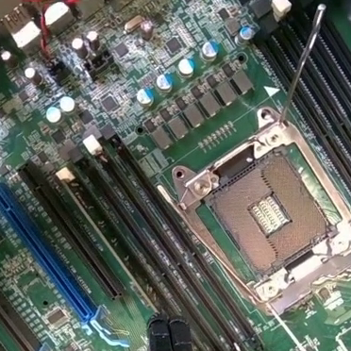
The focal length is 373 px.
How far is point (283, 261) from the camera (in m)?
0.21
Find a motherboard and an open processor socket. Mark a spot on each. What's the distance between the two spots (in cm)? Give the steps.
Motherboard: pixel (120, 112), depth: about 20.3 cm
Open processor socket: pixel (275, 208), depth: about 20.7 cm
Gap across the image: about 10.1 cm
Depth gap = 20.7 - 20.3 = 0.4 cm
Straight-line distance = sqrt(gap across the image^2 + depth gap^2) = sqrt(10.1^2 + 0.4^2) = 10.1 cm
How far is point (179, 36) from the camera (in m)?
0.20
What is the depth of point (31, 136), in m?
0.21
